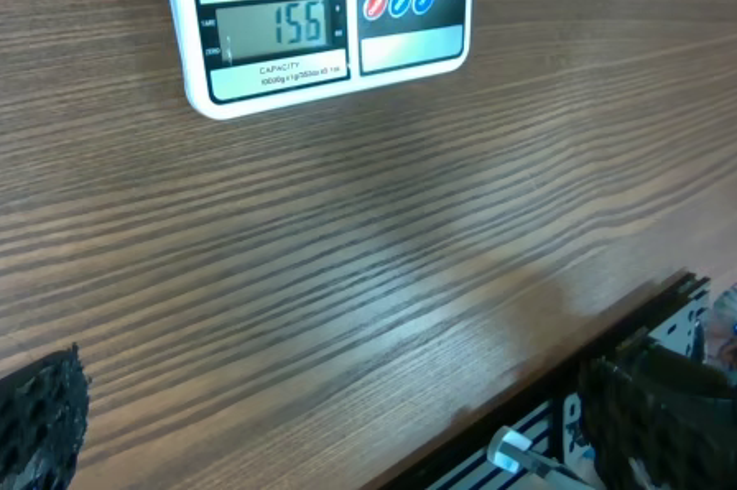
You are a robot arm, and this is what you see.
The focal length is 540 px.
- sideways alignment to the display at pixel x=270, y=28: Left: 1.2 in.
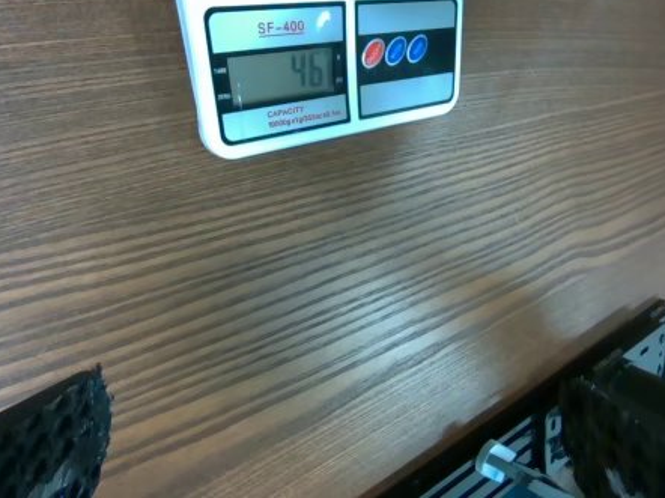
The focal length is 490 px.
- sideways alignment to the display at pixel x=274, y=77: Left: 1.2 in.
